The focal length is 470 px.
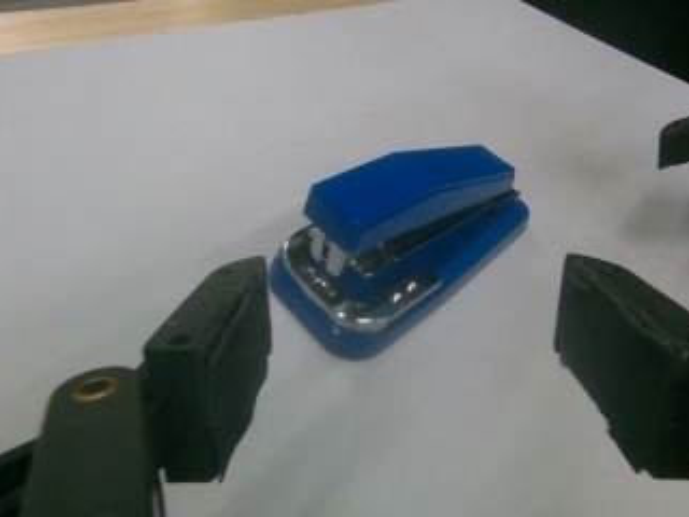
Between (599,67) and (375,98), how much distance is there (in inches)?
9.97

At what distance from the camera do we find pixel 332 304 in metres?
0.170

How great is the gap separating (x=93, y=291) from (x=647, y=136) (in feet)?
1.241

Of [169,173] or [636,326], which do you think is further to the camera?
[169,173]

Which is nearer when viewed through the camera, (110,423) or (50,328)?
(110,423)

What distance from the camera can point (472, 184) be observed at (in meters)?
0.185

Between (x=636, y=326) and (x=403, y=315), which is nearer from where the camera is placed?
(x=636, y=326)

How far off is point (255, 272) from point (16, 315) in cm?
12.2

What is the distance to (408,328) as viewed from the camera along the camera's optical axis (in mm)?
183

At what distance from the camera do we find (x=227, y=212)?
0.215 m

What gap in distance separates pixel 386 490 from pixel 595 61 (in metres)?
0.448

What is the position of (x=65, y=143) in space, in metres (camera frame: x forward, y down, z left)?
(0.229, -0.055, 0.133)

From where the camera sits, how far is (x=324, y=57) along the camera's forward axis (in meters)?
0.337

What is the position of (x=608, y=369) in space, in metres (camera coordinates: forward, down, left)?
(0.080, 0.020, -0.046)

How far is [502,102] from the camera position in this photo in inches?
13.31

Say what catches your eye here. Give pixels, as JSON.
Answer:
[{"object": "stapler", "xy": [401, 244]}]

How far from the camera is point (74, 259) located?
185 mm

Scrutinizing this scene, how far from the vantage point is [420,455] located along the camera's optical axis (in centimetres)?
15.3
